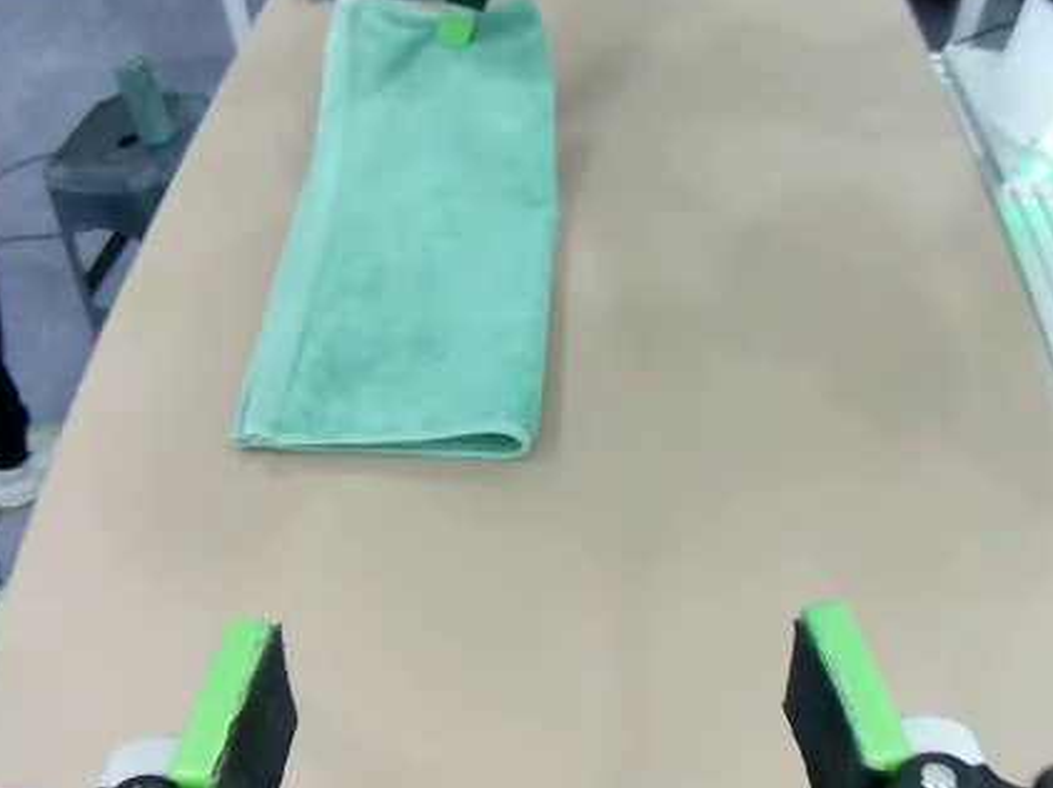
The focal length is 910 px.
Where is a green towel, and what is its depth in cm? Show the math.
Position in the image: (415, 223)
Edges: (293, 218), (554, 233)
Apparent size = √((554 - 293)² + (233 - 218)²) = 261 px
Physical size ≈ 17.6 cm
Distance = focal length · physical size / apparent size = 910 · 17.6 / 261 = 61.4 cm
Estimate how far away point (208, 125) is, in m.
0.66
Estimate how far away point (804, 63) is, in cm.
69.0
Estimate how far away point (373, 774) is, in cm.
38.1
